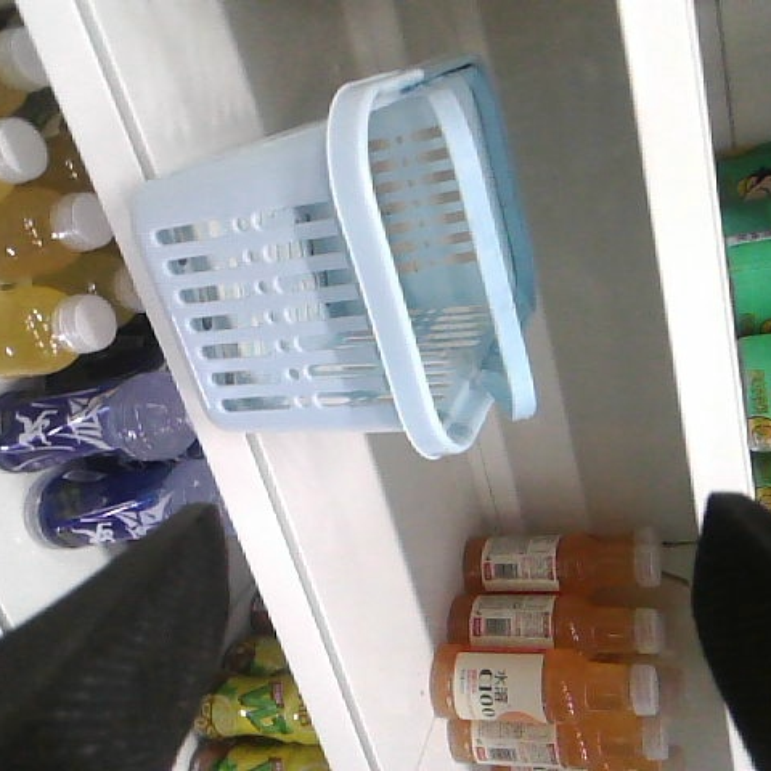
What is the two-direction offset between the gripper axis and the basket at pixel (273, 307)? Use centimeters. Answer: Left by 9.2 cm; down by 5.7 cm.
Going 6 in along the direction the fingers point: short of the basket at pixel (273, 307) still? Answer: Yep.
